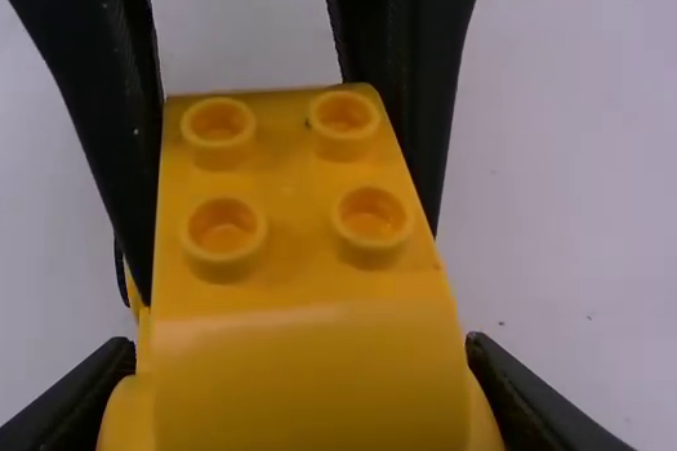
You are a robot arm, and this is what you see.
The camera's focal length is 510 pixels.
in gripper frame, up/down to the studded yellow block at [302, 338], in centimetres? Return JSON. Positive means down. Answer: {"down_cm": -3.2}
